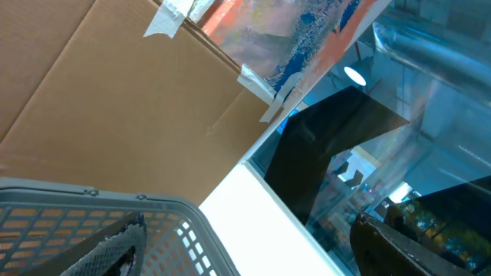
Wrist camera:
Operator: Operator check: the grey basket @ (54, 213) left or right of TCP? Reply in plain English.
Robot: Relative to the end effector, the grey basket @ (54, 213) falls on the left.
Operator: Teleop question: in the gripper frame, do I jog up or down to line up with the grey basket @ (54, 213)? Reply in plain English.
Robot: In the gripper frame, the vertical direction toward the grey basket @ (54, 213) is down.
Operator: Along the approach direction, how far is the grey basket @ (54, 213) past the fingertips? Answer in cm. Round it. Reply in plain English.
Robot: Along the tool axis, the grey basket @ (54, 213) sits beyond the tool tip by 23 cm.
